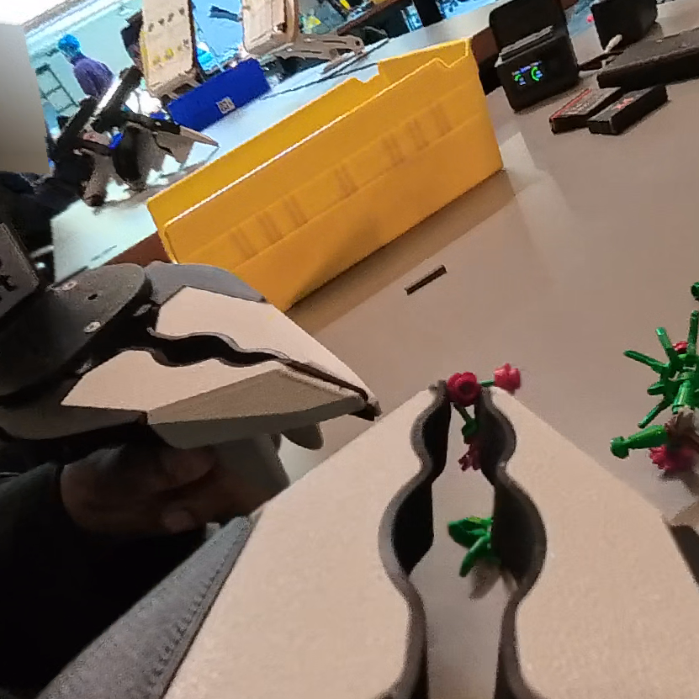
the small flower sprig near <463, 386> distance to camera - 0.138m.
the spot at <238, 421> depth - 0.206m.
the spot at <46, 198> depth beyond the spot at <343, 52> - 0.334m.
